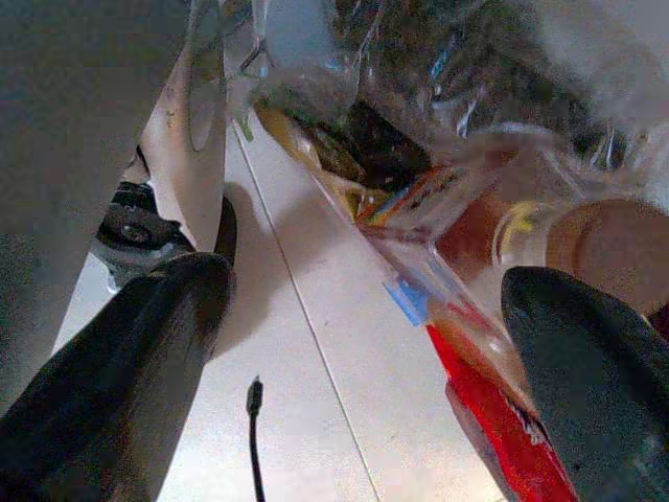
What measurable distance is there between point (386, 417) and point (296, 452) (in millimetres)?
122

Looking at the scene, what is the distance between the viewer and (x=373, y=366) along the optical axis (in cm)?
53.5

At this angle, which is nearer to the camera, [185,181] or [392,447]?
[185,181]

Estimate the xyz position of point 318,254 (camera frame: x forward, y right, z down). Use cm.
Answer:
(52.9, -2.1, 1.1)

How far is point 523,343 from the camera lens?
0.313 ft

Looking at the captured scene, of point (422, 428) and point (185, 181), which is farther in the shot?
point (422, 428)

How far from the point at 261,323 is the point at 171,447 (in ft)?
1.50

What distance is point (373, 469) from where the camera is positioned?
1.777ft

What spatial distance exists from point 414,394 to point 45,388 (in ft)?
1.73

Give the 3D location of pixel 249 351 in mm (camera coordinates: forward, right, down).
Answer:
(523, -106, 131)

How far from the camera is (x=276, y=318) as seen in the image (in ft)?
1.73

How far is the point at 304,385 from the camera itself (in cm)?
53.1

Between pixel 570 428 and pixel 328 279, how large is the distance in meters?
0.46

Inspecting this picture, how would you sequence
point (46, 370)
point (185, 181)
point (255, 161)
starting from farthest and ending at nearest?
1. point (255, 161)
2. point (185, 181)
3. point (46, 370)

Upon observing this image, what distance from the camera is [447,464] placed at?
0.55 meters

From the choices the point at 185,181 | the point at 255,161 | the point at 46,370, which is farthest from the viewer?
the point at 255,161

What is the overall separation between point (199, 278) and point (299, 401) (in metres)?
0.49

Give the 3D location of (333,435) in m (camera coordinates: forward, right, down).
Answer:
(0.537, -0.001, 0.241)

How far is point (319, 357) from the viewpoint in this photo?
1.744ft

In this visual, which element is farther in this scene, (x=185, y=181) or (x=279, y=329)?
(x=279, y=329)

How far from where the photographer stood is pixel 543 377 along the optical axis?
0.284ft

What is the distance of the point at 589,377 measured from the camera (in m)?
0.07
